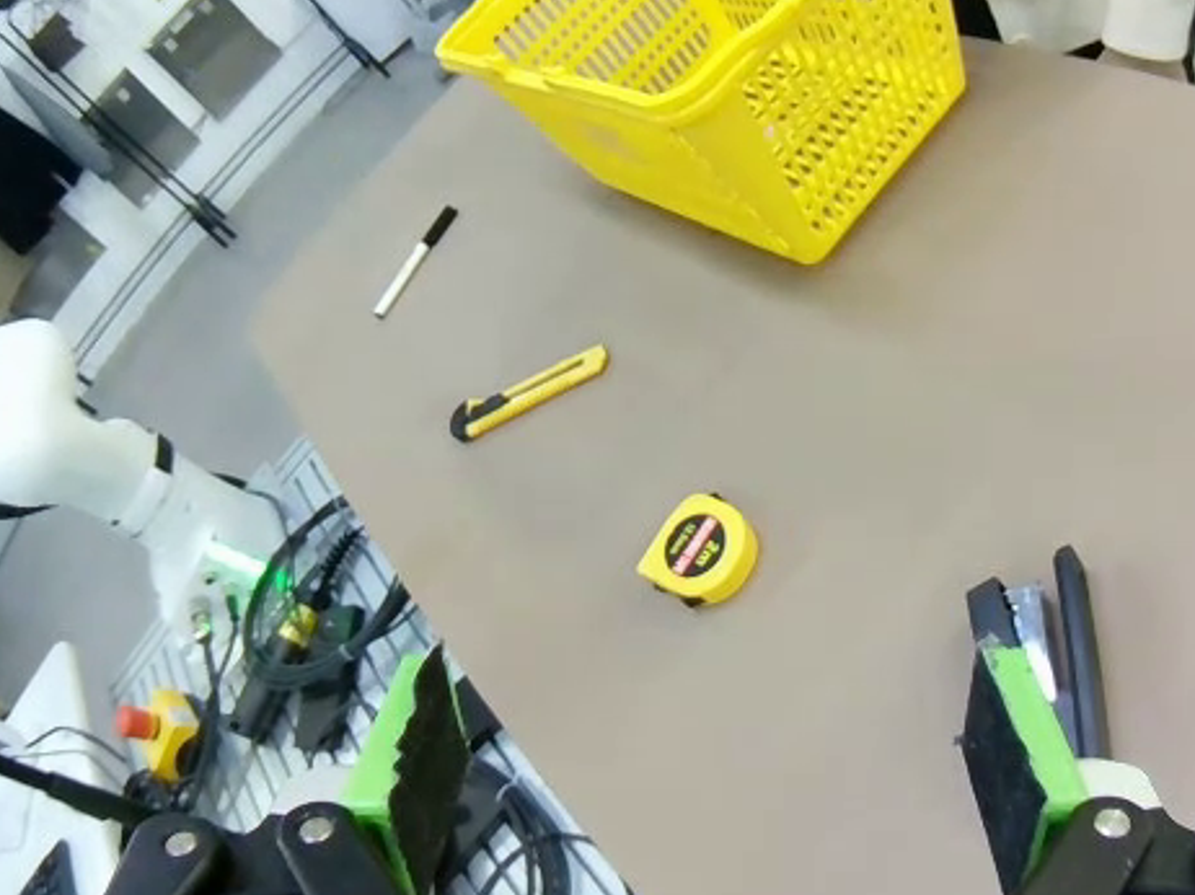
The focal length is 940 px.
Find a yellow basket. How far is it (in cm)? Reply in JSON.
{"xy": [715, 120], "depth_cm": 49.3}
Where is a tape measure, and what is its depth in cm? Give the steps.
Pixel: (704, 554)
Edges: (676, 594), (734, 511)
Size in pixels = √((734 - 676)² + (594 - 511)²) = 101 px
Actual size ≈ 5.6 cm
Distance = focal length × actual size / size in pixels = 940 × 5.6 / 101 = 52.1 cm
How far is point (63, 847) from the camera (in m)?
0.82
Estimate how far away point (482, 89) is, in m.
1.08
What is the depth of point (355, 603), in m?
0.89
